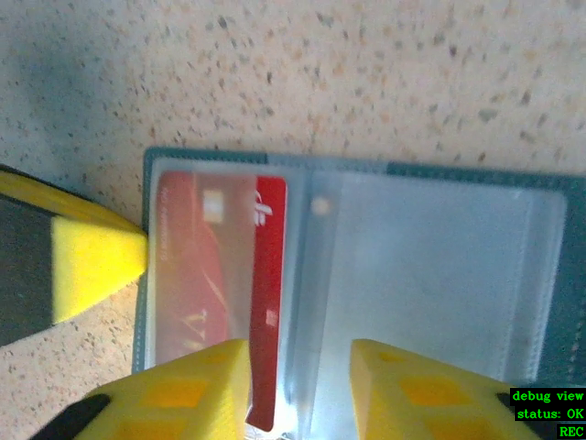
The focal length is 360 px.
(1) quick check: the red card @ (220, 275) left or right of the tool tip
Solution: The red card @ (220, 275) is positioned to the gripper's left.
